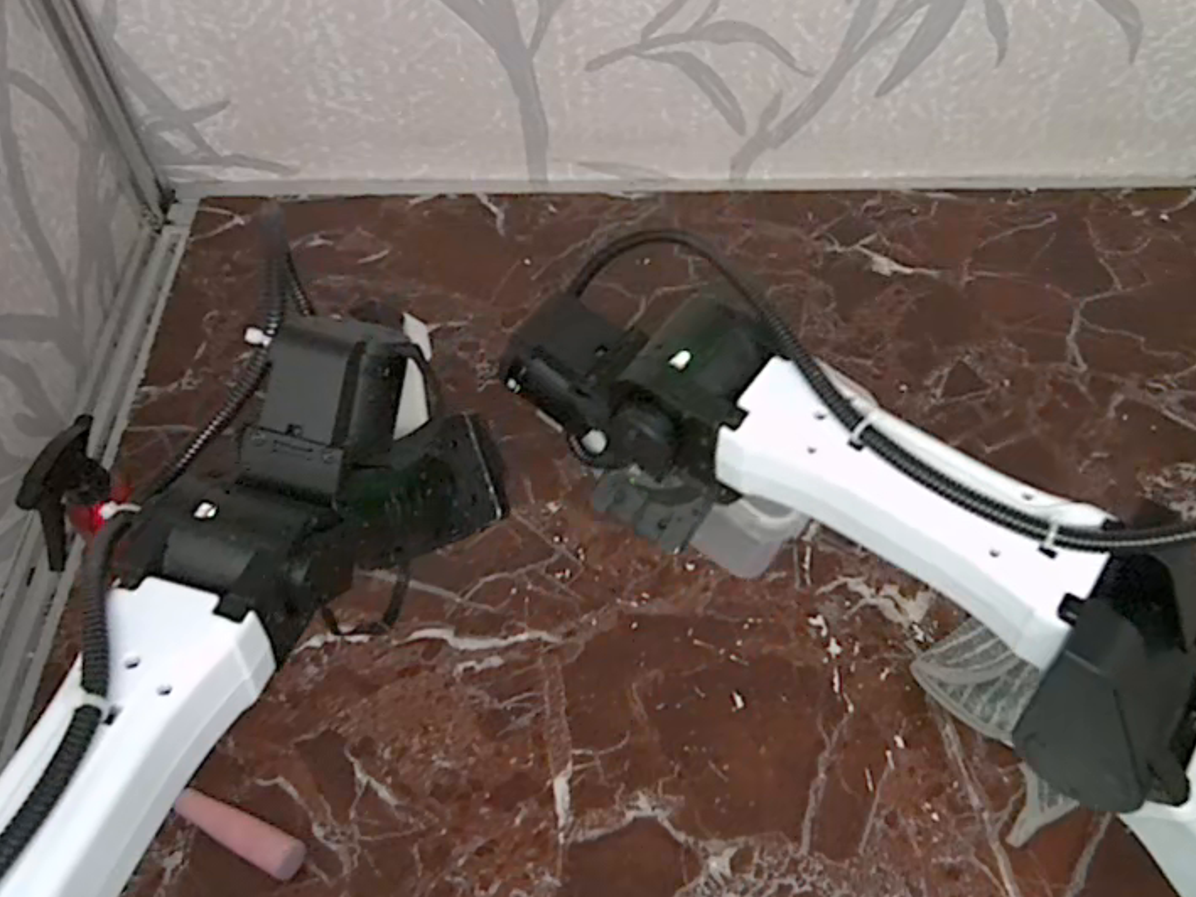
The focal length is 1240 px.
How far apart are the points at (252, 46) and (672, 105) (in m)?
0.391
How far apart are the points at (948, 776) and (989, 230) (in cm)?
53.5
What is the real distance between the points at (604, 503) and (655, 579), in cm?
22.4
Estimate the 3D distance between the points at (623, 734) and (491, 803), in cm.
10.1
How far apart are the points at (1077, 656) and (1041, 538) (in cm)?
5.6
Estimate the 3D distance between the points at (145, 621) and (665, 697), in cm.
47.9
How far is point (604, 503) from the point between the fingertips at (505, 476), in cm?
7.3
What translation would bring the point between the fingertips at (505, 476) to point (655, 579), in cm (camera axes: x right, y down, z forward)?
9.1, 10.5, 17.4
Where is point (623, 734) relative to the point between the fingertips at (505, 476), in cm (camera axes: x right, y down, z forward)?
7.0, 19.8, 9.5
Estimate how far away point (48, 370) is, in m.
1.088
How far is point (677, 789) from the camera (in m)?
0.862
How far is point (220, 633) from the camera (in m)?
0.499
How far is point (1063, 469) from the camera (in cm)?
103.0
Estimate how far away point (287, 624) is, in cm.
54.2
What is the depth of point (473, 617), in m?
0.947
